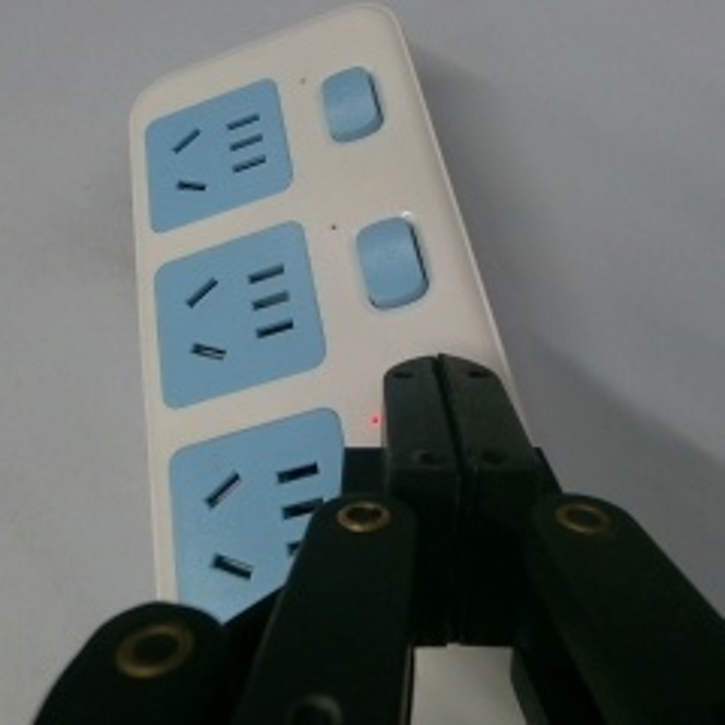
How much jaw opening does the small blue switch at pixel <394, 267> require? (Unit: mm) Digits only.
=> 10
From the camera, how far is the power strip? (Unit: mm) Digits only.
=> 130
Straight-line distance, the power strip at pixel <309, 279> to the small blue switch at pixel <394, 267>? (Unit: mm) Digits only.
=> 17
